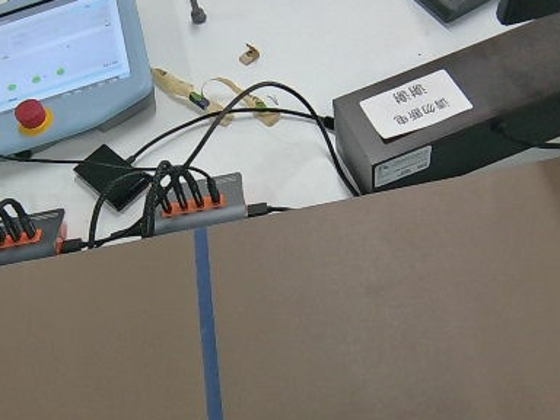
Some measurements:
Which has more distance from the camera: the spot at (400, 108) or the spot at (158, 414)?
The more distant is the spot at (400, 108).
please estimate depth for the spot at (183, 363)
44.2 centimetres, roughly.
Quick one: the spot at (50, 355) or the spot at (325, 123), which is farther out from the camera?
The spot at (325, 123) is more distant.
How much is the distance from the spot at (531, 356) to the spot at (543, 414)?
I get 3.6 centimetres.
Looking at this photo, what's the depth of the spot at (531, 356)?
Approximately 41.8 centimetres.
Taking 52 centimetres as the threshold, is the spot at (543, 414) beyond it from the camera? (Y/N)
N
